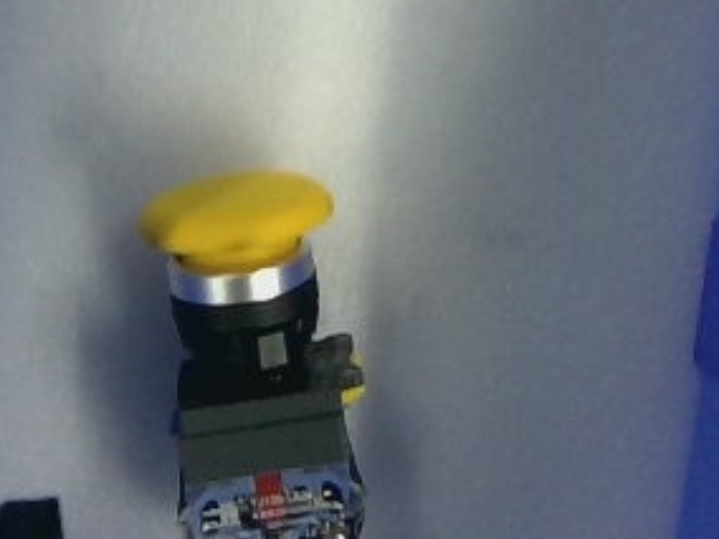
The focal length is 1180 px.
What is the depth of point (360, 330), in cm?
26.1
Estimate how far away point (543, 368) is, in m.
0.266
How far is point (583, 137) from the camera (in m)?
0.260
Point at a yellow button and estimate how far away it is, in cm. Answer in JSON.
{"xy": [241, 221], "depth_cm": 22.5}
